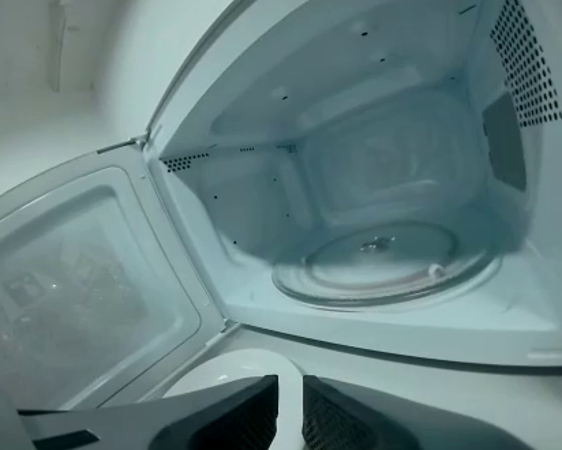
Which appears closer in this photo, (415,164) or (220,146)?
(220,146)

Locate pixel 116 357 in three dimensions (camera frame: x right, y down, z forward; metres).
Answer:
(-0.166, 0.121, 0.145)

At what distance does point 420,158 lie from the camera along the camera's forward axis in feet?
0.92

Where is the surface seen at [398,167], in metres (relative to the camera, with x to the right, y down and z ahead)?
(0.185, -0.099, 0.306)

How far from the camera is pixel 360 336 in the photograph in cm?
12.3

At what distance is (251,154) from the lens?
1.013 feet

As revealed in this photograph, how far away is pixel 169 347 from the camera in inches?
6.92

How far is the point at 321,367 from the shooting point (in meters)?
0.14

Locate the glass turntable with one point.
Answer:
(377, 261)

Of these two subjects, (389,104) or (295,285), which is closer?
(295,285)

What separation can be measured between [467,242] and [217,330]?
0.923ft

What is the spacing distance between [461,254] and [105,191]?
327 millimetres

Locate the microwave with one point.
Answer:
[561, 192]

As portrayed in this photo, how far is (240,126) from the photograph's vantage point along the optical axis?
241 mm

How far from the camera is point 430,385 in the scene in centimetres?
8.6

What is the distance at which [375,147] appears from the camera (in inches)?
12.56

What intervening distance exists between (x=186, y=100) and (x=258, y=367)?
225 millimetres

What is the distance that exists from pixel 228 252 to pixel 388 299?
0.20 metres

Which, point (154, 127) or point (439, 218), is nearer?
point (154, 127)
